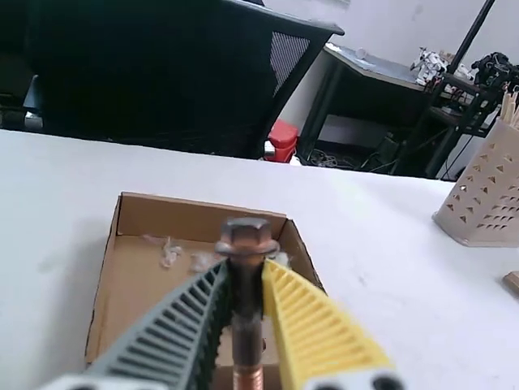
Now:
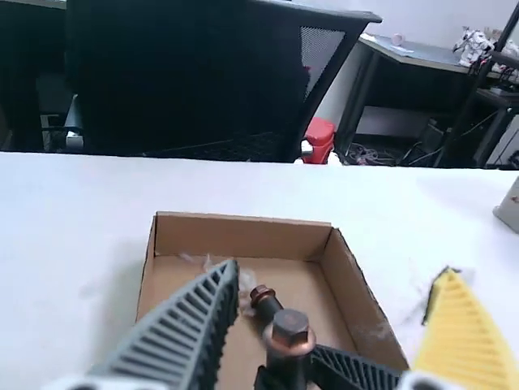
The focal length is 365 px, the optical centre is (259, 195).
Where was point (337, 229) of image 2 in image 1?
[291, 220]
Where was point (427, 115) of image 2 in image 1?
[385, 128]
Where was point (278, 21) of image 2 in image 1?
[249, 23]
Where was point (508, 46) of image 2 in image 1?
[459, 69]
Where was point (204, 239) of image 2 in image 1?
[166, 221]
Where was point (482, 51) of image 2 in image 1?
[436, 72]
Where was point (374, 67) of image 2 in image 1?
[338, 77]
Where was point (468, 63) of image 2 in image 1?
[423, 82]
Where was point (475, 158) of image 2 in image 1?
[426, 172]
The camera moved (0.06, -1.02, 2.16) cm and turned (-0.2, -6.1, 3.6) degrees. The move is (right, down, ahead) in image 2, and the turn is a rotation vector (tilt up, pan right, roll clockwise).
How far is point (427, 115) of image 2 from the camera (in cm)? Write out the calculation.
Match in image 1: (385, 128)
Lens distortion: small
Corrected for the turn = (385, 128) rotated by (0.2, 6.1, -3.6) degrees = (426, 114)
Parallax in x = 426 - 427 = -1 px, too small to triangulate
Depth by eye ≈ 185.9 cm
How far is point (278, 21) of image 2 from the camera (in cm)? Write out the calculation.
Match in image 1: (249, 23)
Lens distortion: small
Corrected for the turn = (249, 23) rotated by (0.2, 6.1, -3.6) degrees = (277, 21)
Parallax in x = 277 - 278 = -1 px, too small to triangulate
Depth by eye ≈ 50.4 cm
